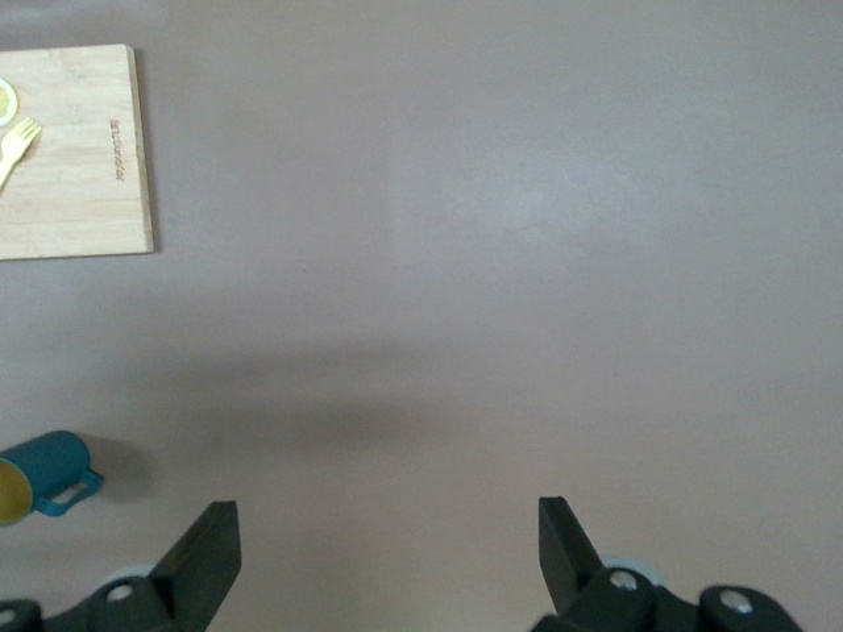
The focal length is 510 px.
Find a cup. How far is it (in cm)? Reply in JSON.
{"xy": [45, 466], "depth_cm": 57.6}
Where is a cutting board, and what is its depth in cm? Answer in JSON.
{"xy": [74, 200], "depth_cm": 59.7}
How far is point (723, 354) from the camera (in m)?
0.590
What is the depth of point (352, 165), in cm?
59.1
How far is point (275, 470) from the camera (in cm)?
64.7
